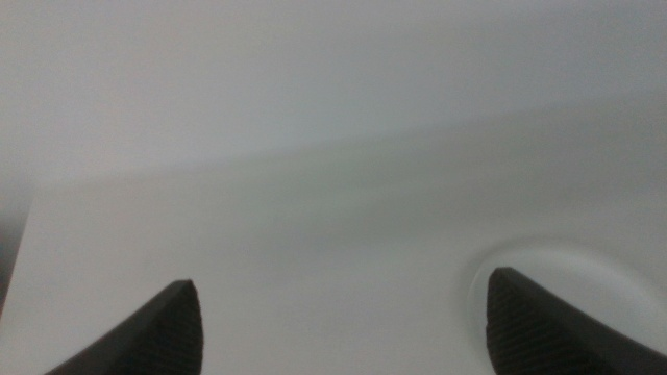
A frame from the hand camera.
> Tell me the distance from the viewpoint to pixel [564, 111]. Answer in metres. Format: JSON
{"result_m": 0.692}
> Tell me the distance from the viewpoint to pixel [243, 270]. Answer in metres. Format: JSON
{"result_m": 0.498}
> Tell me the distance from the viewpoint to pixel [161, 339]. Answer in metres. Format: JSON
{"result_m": 0.093}
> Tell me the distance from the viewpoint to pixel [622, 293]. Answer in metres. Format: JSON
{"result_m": 0.457}
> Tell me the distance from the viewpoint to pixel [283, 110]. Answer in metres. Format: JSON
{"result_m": 0.591}
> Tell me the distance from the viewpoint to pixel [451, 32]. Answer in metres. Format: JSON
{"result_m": 0.569}
